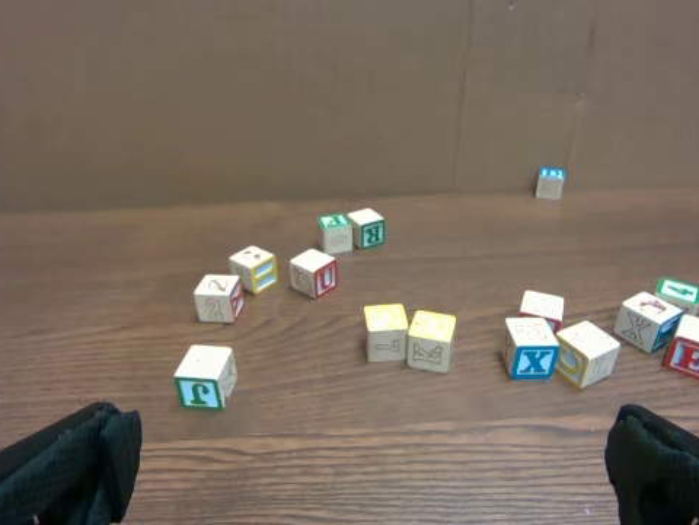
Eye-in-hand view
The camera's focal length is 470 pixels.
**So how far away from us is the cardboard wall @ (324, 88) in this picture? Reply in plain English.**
That's 56.1cm.

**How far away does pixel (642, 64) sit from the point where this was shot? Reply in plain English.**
It's 54.8cm away.

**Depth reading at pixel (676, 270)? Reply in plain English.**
Estimated at 44.6cm.

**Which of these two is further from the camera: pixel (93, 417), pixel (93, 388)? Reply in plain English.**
My answer is pixel (93, 388).

